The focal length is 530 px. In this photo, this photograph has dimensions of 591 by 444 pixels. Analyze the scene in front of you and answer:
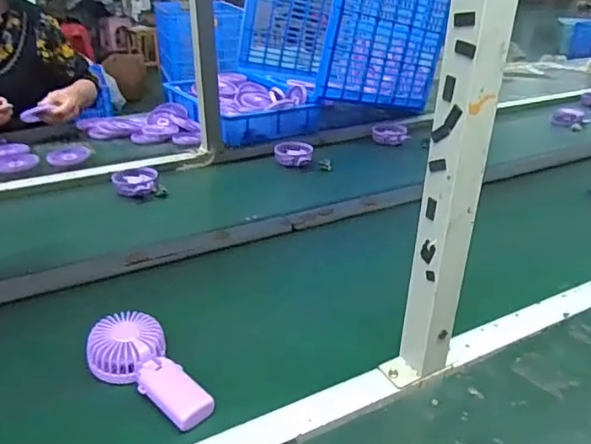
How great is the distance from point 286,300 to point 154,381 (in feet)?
0.787

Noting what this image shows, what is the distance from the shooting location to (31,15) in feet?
4.961

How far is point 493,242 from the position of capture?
1.255 metres

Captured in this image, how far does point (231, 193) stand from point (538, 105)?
5.058 feet

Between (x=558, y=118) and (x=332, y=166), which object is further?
(x=558, y=118)

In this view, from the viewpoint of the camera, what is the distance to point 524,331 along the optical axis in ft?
2.368

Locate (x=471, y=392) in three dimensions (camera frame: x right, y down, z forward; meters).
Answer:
(0.206, 0.199, 0.623)

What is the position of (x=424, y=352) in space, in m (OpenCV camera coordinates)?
(0.149, 0.150, 0.614)

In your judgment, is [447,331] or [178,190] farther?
[178,190]

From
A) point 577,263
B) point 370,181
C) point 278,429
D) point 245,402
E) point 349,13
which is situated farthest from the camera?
point 349,13

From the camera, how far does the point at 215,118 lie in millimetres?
1322

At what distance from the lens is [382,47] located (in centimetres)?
152.1

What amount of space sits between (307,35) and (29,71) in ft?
3.060

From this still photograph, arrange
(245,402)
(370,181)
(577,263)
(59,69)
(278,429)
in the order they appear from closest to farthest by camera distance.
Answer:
(278,429), (245,402), (577,263), (370,181), (59,69)

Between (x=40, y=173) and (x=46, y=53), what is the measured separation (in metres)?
0.538

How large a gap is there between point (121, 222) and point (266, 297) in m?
0.393

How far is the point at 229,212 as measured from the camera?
112.1 cm

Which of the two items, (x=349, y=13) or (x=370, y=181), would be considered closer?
(x=370, y=181)

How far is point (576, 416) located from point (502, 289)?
640 mm

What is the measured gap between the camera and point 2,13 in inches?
57.83

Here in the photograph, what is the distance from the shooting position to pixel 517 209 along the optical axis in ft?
4.215

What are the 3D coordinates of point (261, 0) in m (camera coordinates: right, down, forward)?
(-0.116, -0.753, 1.818)

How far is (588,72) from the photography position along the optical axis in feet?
8.030
